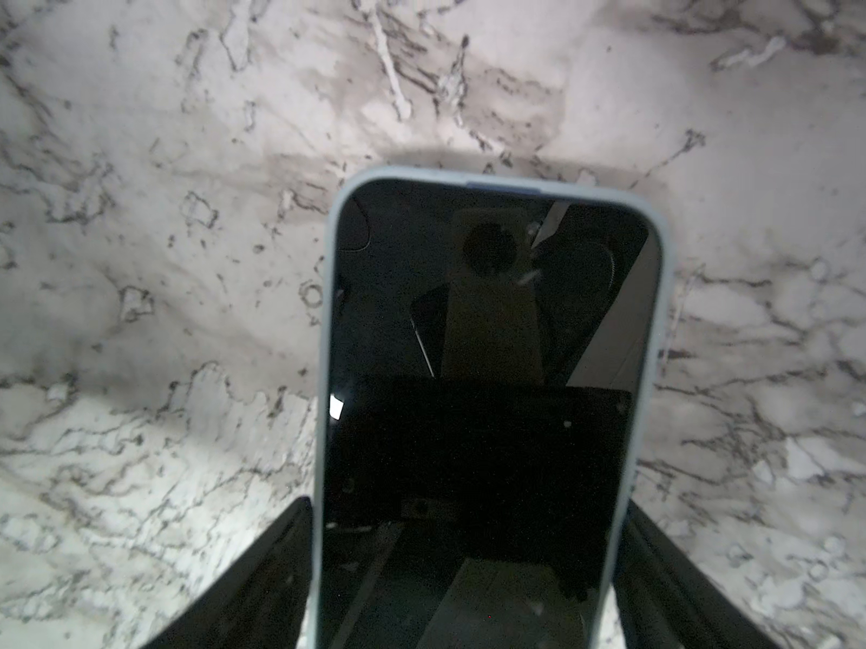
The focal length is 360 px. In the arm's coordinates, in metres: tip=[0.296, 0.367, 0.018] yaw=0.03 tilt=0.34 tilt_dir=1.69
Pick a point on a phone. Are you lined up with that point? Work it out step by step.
Phone: pixel (415, 544)
Spot straight below the gripper: (460, 519)
Gap right in the picture ≈ -0.011 m
Gap up in the picture ≈ 0.000 m
Picture right, in the arm's axes = (cos(yaw), sin(yaw)) = (cos(0.03), sin(0.03)) = (1.000, 0.030)
Picture up, in the arm's axes = (-sin(yaw), cos(yaw)) = (-0.030, 1.000)
Move = gap right · picture right + gap up · picture up = -0.011 · (1.000, 0.030) + 0.000 · (-0.030, 1.000) = (-0.011, 0.000) m
New position = tip + move = (0.296, 0.367) + (-0.011, 0.000) = (0.285, 0.367) m
Distance to move = √((-0.011)² + 0.000²) = 0.011 m
Lined up (within 0.02 m)? 0.011 < 0.02, so yes
